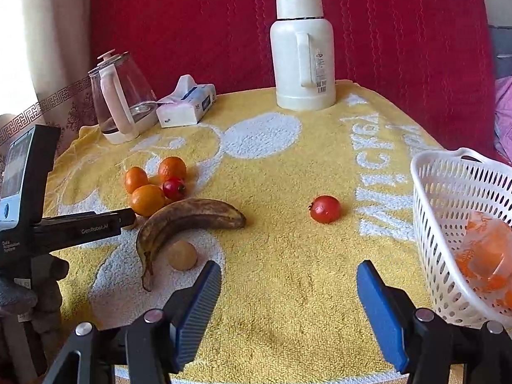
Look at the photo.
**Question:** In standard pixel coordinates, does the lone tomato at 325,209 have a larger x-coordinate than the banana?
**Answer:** Yes

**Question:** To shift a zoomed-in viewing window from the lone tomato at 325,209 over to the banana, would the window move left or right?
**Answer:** Left

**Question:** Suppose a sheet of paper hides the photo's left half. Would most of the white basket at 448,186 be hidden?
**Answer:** No

